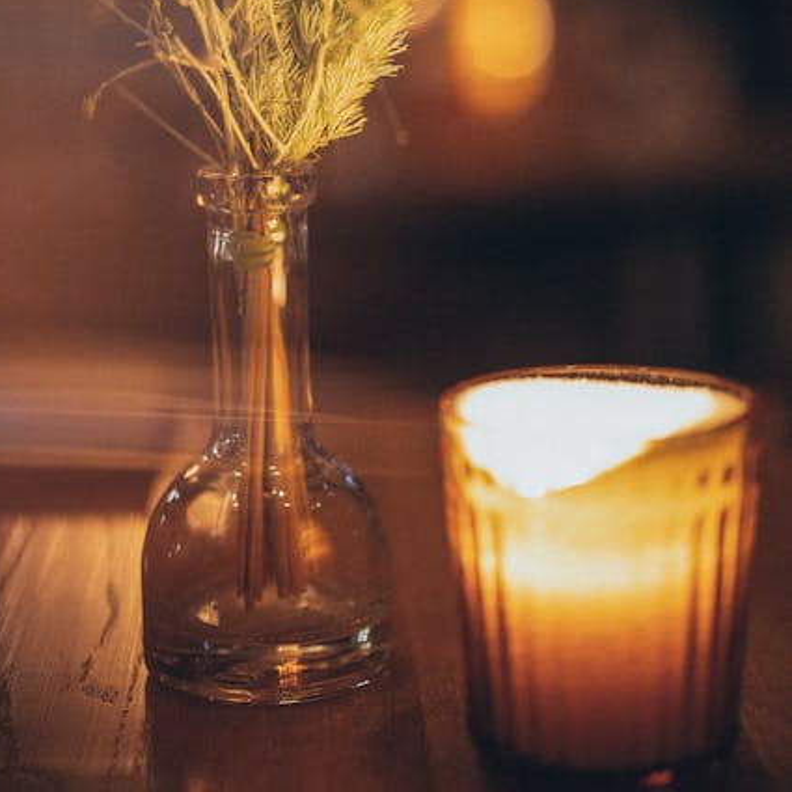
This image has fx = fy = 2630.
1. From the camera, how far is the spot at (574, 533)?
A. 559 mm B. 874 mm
A. 559 mm
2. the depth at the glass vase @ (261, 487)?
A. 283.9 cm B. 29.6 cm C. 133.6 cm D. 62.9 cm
D. 62.9 cm
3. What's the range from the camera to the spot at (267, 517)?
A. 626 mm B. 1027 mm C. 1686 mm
A. 626 mm
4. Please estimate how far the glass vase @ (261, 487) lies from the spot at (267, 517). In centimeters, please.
0.7 cm.
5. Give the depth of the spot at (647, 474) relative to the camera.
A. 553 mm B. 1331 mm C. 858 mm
A. 553 mm
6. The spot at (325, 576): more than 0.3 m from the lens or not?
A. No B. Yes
B. Yes
